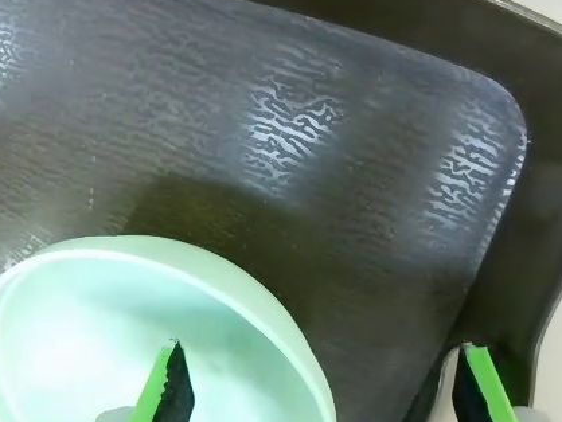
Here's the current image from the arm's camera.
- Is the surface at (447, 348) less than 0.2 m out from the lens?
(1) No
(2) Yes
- 2
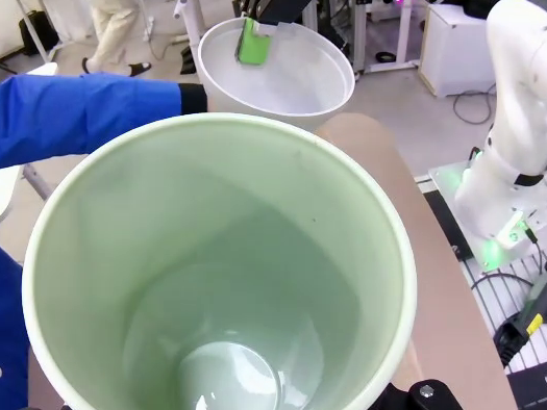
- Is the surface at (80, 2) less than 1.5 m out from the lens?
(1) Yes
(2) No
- 2
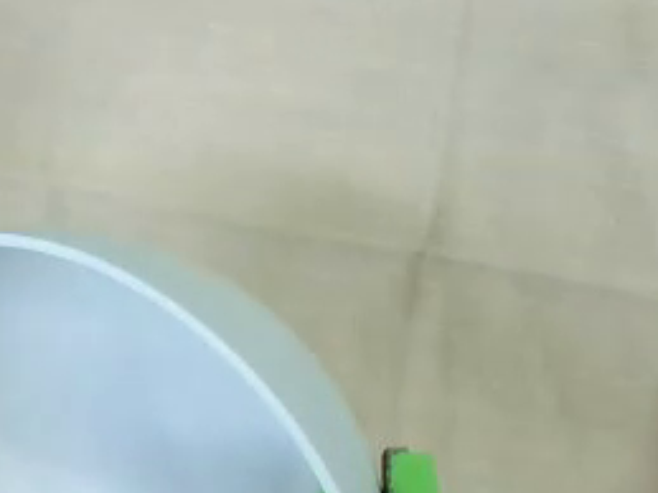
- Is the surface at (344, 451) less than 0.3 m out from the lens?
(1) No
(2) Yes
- 2
